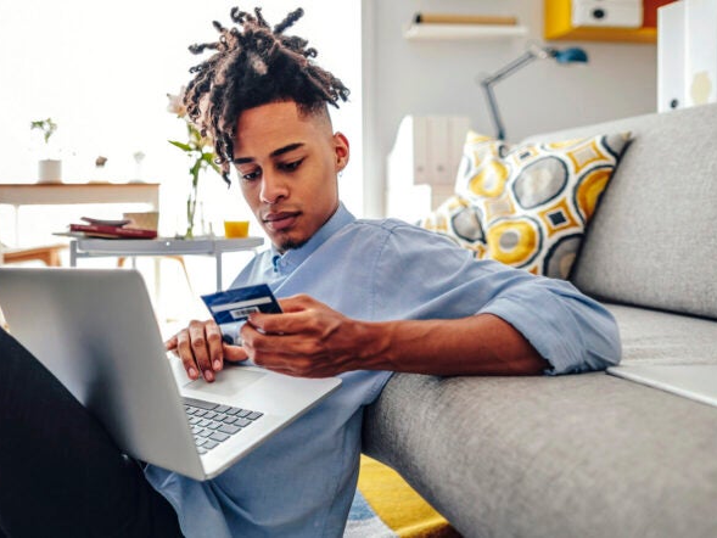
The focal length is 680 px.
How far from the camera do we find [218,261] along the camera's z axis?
2.48 m

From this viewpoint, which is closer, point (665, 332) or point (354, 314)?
point (354, 314)

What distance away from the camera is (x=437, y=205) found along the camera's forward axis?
2563 millimetres

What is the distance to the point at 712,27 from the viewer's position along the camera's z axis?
1.81m

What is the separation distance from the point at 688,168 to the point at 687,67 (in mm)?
677

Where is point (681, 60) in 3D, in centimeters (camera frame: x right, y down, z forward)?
(99, -64, 210)

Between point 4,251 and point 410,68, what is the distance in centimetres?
217

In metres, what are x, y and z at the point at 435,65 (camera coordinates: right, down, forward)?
(0.41, -1.09, 3.63)

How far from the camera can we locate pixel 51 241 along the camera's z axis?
11.5 feet

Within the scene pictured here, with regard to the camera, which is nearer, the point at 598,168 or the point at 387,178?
the point at 598,168

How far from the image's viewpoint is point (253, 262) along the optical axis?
3.79 ft

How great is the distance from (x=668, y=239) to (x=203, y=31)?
2.88 metres

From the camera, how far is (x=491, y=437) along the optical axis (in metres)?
0.67

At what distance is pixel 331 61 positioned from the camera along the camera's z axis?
143 inches

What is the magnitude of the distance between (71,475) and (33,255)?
267 centimetres

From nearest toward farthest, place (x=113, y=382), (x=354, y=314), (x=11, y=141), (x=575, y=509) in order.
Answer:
(x=575, y=509), (x=113, y=382), (x=354, y=314), (x=11, y=141)

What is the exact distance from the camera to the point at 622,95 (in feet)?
12.6

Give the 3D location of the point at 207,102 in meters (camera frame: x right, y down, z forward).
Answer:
(-0.22, -0.25, 1.00)

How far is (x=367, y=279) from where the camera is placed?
863 mm

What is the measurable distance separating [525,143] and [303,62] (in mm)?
1414

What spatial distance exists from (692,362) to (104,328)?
0.77 m

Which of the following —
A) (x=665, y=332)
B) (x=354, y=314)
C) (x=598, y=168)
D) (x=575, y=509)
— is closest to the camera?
(x=575, y=509)

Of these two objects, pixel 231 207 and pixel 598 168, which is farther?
pixel 231 207
